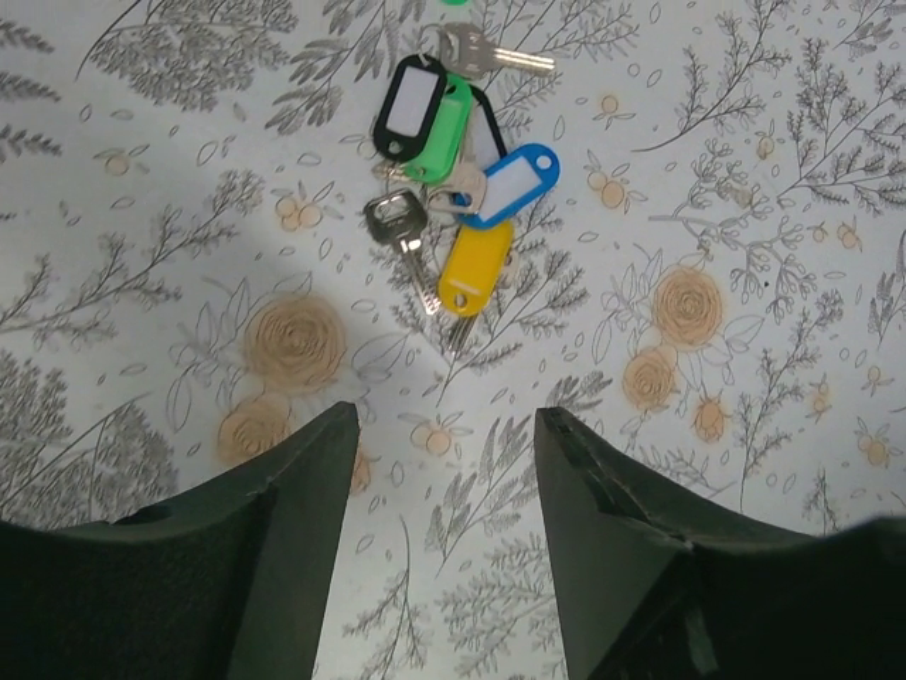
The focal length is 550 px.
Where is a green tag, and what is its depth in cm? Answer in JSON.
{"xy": [432, 166], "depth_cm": 22.9}
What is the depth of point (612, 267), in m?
0.26
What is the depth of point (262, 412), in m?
0.22
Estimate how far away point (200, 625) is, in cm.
6.1
